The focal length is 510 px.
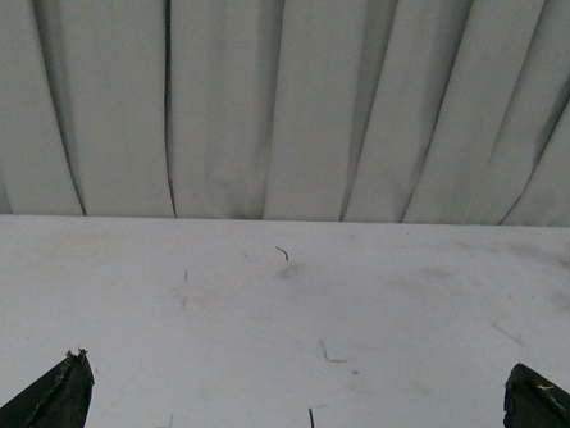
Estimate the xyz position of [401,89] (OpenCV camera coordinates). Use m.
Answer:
(0.132, -0.141, 0.604)

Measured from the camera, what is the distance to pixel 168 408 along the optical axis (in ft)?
1.301

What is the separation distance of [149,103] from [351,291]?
1.019ft

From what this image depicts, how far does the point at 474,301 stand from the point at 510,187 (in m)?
0.205

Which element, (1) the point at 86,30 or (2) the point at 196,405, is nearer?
(2) the point at 196,405

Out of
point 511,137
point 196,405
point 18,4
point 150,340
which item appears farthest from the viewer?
point 511,137

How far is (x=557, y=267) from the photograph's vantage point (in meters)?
0.653

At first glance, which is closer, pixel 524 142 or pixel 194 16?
pixel 194 16

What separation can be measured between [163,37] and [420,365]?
1.375ft

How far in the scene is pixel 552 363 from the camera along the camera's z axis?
0.491 m

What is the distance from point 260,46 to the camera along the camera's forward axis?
56.7cm

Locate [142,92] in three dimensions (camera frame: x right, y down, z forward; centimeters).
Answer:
(-16.0, -13.5, 57.2)

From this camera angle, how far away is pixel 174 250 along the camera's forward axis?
0.614m

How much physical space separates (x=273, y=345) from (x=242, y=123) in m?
0.271

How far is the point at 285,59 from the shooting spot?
567mm

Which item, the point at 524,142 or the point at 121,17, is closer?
the point at 121,17

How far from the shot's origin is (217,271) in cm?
58.1

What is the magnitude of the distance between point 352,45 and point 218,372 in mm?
368

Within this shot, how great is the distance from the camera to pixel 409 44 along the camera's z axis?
1.889 ft

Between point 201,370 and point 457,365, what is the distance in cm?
23.6

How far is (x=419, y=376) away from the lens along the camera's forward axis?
45.9cm

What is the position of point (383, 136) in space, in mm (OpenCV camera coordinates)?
(118, -93, 637)

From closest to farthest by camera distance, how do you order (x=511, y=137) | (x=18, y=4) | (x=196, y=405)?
1. (x=196, y=405)
2. (x=18, y=4)
3. (x=511, y=137)
